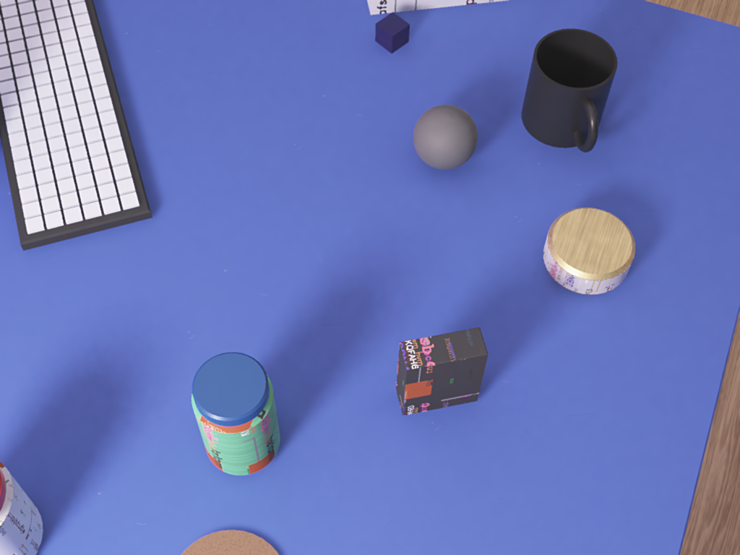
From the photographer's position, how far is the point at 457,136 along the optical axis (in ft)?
3.40

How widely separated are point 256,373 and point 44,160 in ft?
1.29

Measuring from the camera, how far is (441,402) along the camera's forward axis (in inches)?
36.60

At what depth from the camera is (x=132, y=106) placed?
1127 mm

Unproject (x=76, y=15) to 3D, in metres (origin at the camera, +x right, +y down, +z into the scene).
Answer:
(-0.334, -0.299, 1.179)

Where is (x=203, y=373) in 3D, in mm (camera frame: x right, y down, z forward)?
(-133, 77, 827)

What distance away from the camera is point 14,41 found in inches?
45.53

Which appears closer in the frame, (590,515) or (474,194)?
(590,515)

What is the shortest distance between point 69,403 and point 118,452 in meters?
0.07

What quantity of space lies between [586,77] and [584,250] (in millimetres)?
228

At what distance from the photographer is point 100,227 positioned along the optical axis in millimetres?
1032

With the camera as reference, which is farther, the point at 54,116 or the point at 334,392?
the point at 54,116

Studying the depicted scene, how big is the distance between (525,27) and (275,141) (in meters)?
0.33

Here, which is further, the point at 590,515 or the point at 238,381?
the point at 590,515

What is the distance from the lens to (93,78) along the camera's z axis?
1.12m

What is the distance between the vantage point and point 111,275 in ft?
3.32

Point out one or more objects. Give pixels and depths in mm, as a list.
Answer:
- can (589, 251): 993 mm
- keyboard (63, 125): 1090 mm

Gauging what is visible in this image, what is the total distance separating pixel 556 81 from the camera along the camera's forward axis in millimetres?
1136
